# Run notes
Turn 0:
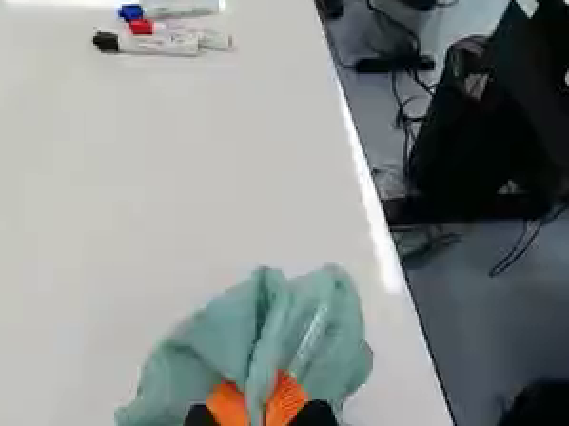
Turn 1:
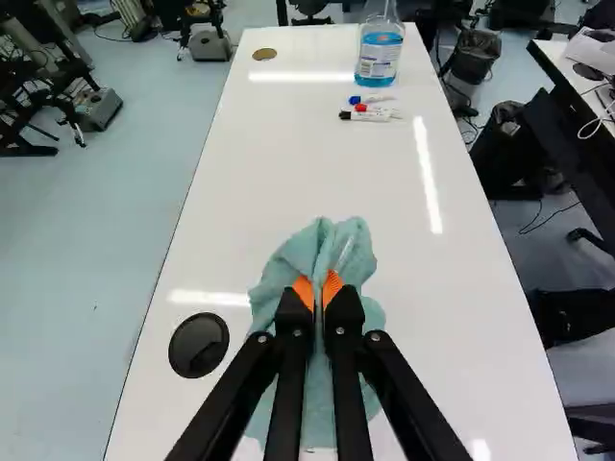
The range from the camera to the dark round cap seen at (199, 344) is 34.2 cm.
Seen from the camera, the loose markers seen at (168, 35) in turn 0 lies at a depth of 57.5 cm.
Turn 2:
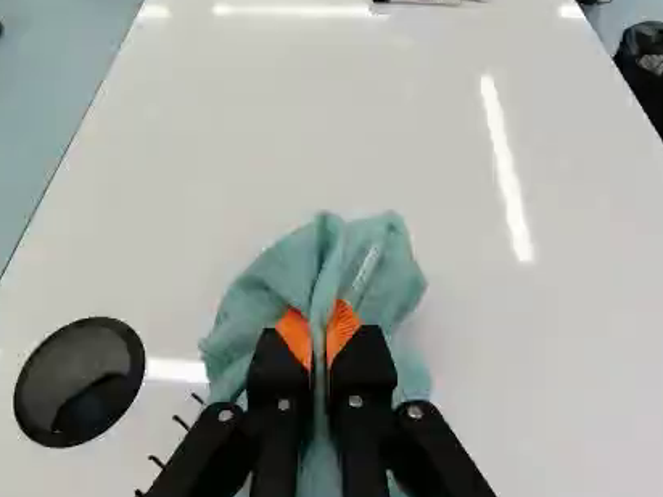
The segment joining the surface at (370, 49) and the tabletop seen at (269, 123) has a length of 17.2 cm.
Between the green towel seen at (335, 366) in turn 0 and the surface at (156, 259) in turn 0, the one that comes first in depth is the green towel seen at (335, 366) in turn 0.
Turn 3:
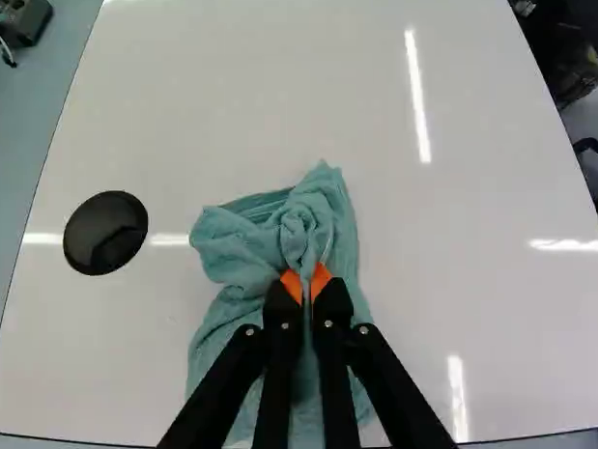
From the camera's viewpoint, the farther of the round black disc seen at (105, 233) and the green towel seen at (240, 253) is the round black disc.
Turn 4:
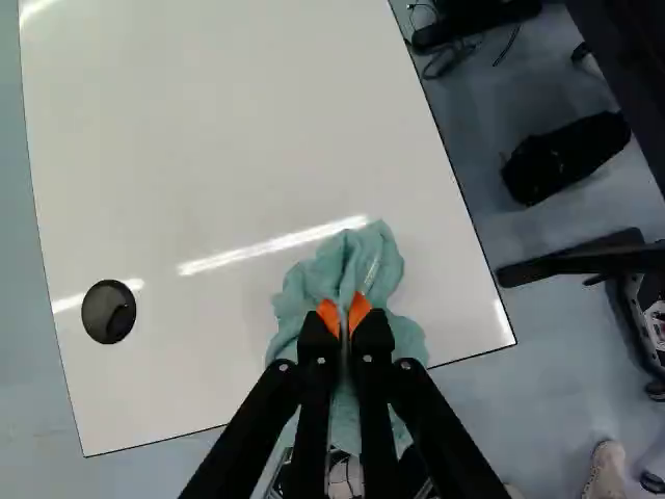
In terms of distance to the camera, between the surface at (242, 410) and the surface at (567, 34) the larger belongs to the surface at (567, 34).
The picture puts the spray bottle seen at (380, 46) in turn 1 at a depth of 53.8 cm.
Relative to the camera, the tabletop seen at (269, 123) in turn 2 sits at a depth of 39.8 cm.
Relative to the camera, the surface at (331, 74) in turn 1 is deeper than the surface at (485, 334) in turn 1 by 31.6 cm.
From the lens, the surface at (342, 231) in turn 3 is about 19.3 cm away.
